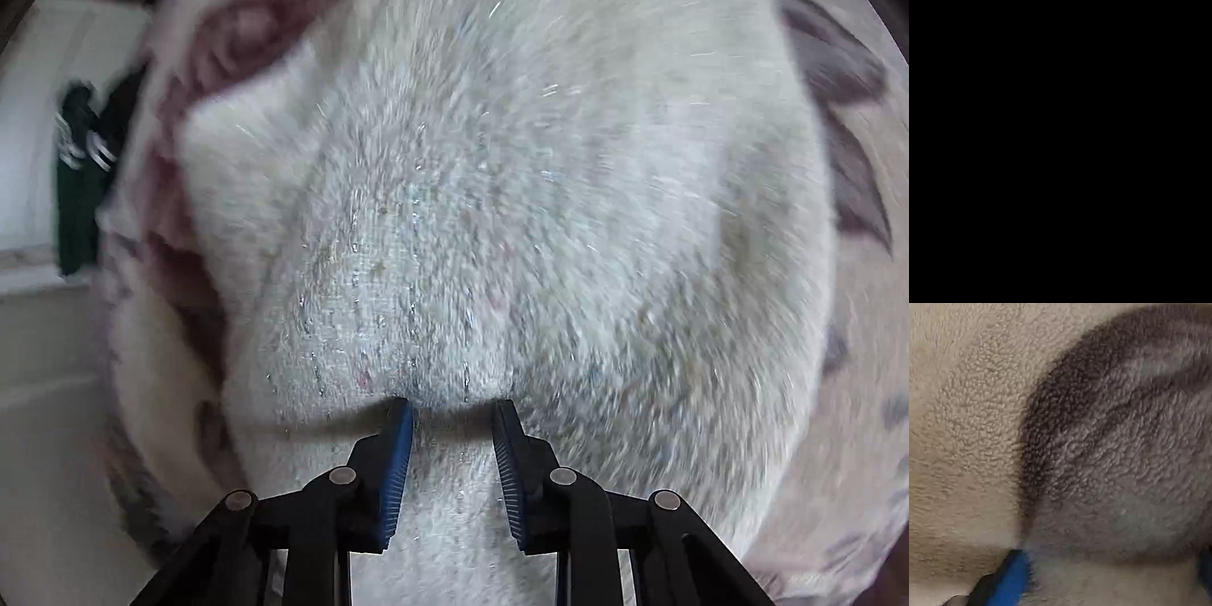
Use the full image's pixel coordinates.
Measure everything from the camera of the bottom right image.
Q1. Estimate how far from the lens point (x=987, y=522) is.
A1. I'd estimate 11.3 centimeters.

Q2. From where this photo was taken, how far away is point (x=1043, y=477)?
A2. I'd say 11.1 centimeters.

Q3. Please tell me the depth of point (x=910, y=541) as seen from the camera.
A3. Maybe 11.7 centimeters.

